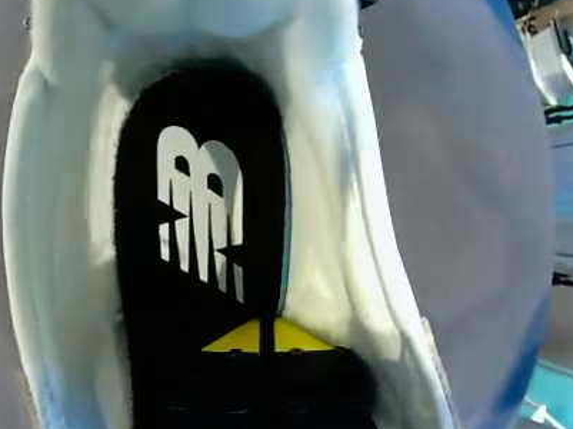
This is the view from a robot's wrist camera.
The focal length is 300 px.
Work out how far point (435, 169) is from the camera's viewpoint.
172 mm.
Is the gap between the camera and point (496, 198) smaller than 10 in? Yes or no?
Yes.
